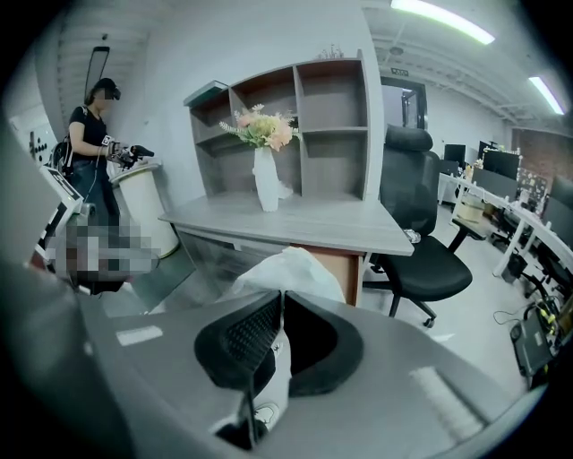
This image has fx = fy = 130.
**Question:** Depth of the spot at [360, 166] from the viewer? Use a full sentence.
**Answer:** In camera coordinates, the spot at [360, 166] has a depth of 53.4 cm.

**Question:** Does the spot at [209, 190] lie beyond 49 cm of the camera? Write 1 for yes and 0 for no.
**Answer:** 1

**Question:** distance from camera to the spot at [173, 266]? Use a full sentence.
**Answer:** The camera is separated from the spot at [173, 266] by 82.7 cm.

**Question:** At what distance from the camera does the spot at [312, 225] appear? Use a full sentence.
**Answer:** The distance from the camera to the spot at [312, 225] is 35.7 cm.

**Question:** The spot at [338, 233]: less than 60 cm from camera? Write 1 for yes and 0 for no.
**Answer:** 1

